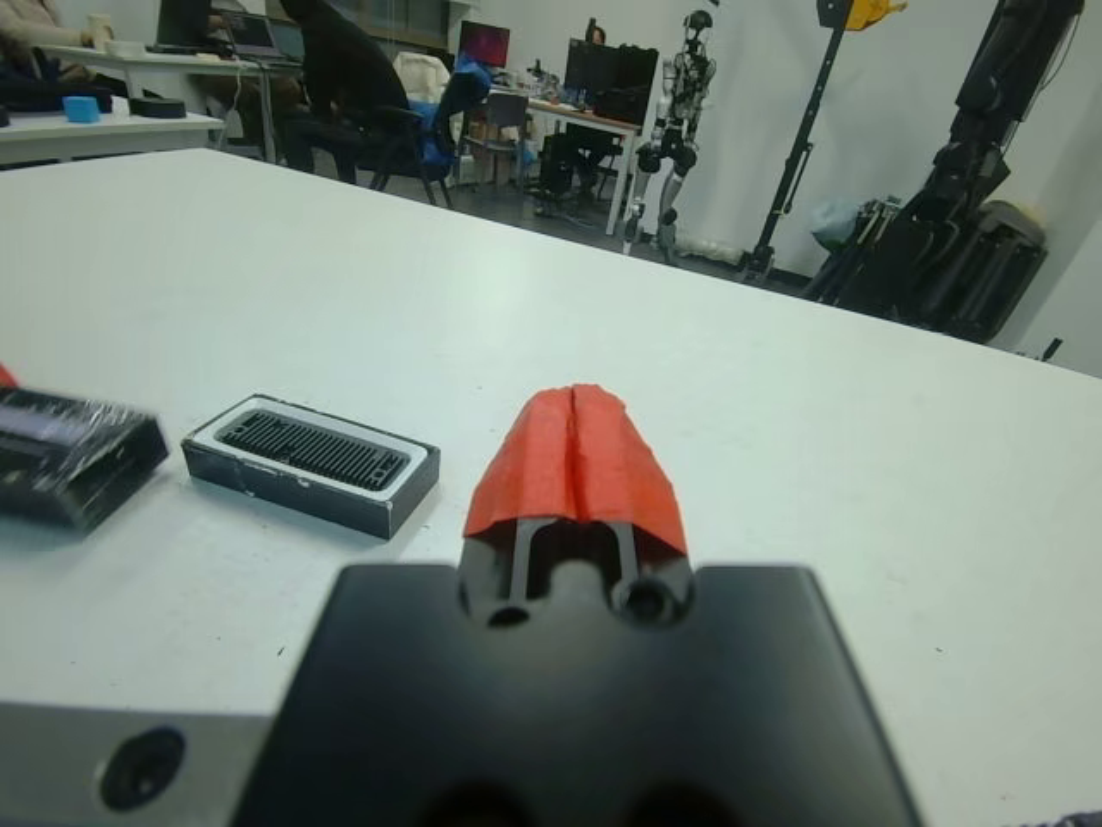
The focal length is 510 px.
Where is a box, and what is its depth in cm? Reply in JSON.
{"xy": [284, 483], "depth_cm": 22.9}
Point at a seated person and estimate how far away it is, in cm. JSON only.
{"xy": [345, 78], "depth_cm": 216.8}
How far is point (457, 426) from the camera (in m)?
0.31
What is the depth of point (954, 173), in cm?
163.9
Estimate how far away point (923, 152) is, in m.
2.68
